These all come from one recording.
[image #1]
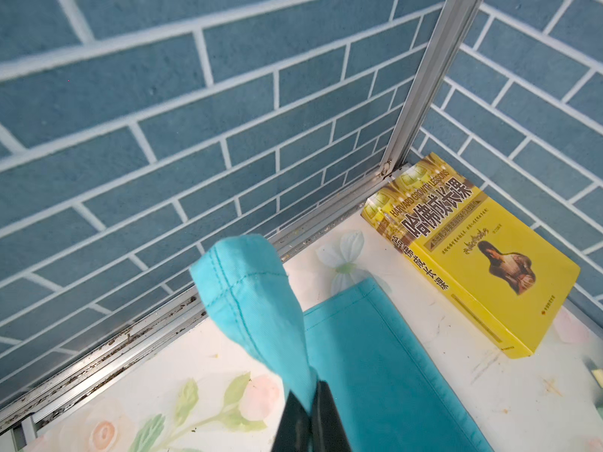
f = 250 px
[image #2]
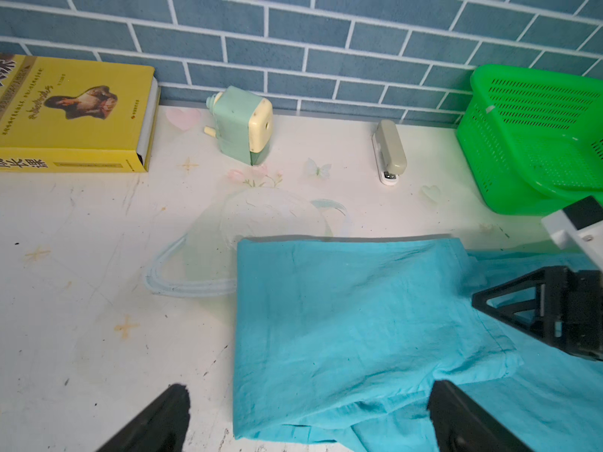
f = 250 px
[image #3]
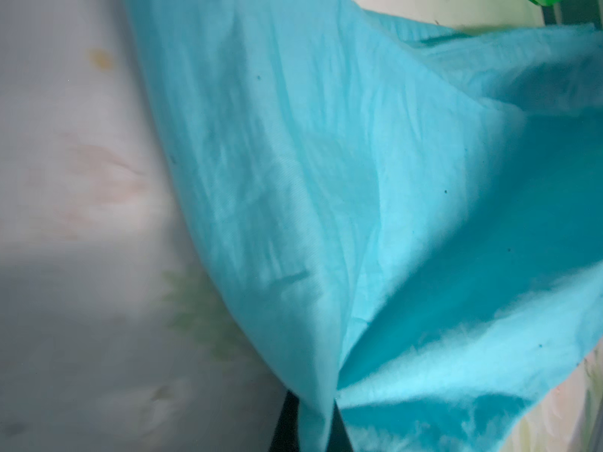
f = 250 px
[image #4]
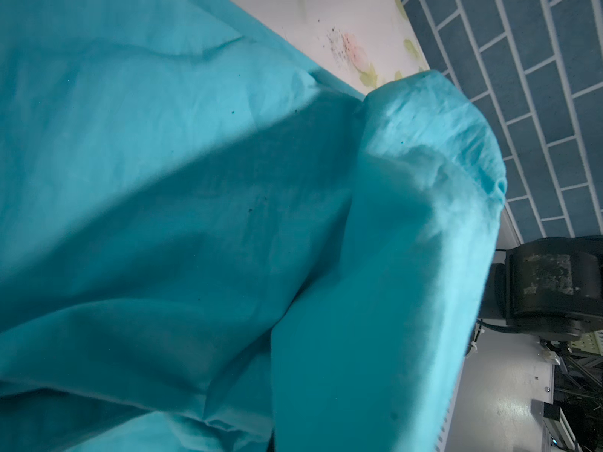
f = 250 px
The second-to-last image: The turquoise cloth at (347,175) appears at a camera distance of 10.0 cm.
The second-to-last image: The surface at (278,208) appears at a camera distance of 8.3 cm.
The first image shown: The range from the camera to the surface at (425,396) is 29.0 cm.
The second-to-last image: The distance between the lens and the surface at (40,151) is 7.5 cm.
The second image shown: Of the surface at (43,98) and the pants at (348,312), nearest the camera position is the pants at (348,312).
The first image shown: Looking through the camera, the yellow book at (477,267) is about 33.9 cm away.
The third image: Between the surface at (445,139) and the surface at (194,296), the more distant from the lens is the surface at (445,139).
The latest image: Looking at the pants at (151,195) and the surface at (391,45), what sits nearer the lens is the pants at (151,195).
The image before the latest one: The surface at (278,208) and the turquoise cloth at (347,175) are 3.4 cm apart.
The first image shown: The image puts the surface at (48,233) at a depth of 20.9 cm.
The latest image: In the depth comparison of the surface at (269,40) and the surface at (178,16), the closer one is the surface at (178,16).
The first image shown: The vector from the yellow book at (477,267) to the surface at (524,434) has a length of 18.7 cm.
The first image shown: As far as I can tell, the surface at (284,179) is 36.1 cm from the camera.
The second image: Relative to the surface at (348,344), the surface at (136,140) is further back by 7.0 cm.
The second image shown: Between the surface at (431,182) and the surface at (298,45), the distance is 29.3 cm.
